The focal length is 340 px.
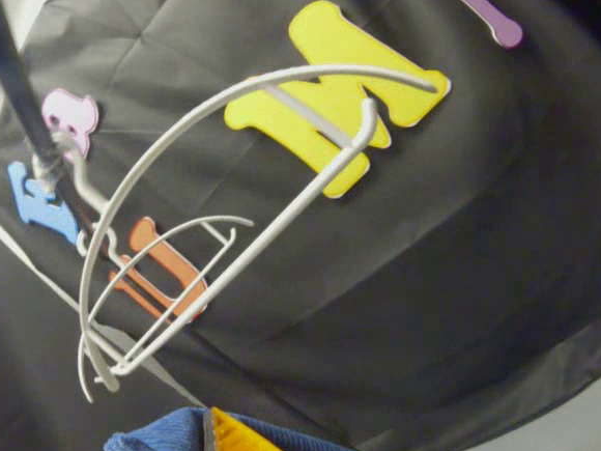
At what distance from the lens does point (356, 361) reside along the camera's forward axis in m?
0.712

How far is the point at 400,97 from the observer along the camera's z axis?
1.736 ft

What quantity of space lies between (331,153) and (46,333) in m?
0.962

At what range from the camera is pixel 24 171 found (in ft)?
2.341

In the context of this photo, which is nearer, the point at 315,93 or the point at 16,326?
the point at 315,93

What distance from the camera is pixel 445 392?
0.709m

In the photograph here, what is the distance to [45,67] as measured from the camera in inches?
24.79

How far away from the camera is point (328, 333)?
702 millimetres

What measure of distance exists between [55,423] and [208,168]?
3.107 feet

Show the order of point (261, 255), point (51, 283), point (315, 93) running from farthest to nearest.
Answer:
point (51, 283), point (261, 255), point (315, 93)

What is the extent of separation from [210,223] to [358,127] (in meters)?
0.371

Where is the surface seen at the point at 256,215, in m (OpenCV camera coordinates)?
(-0.086, -0.023, 0.658)

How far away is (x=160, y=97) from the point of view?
61.8cm

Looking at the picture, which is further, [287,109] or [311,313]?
[311,313]

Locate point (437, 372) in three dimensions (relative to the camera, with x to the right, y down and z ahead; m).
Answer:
(0.363, 0.367, 0.693)

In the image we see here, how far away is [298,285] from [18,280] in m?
0.880

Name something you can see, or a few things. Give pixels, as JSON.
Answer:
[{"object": "white hanger", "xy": [284, 215]}]

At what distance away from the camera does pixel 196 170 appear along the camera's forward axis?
25.74 inches
